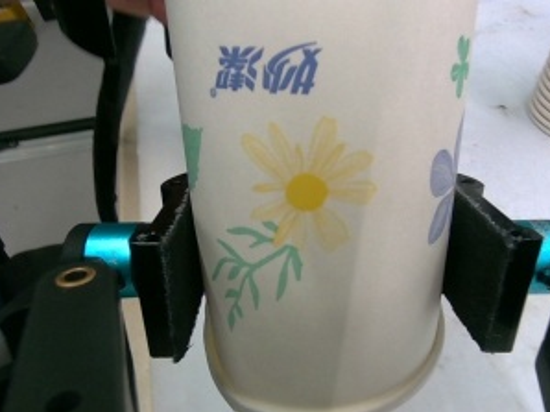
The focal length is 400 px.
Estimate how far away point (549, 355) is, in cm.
7.5
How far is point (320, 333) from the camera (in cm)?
8.1
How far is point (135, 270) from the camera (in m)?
0.079
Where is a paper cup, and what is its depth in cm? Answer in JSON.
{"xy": [322, 82], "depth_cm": 6.6}
